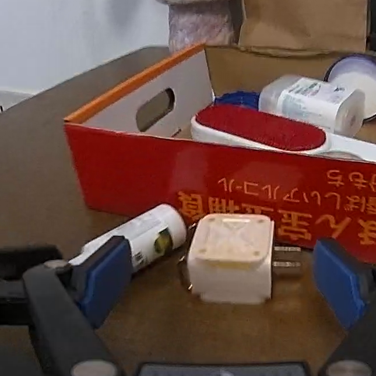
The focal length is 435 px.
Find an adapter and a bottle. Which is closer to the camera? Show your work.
Adapter: pixel (232, 267), depth ≈ 21.1 cm
Bottle: pixel (140, 237), depth ≈ 24.1 cm
Compare the depths: 21.1 < 24.1
Answer: adapter
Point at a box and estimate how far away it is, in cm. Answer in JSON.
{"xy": [281, 205], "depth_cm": 24.2}
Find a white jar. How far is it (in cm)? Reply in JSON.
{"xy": [311, 101], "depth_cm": 36.6}
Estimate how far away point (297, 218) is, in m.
0.242
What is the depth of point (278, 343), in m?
0.196
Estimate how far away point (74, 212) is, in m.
0.312
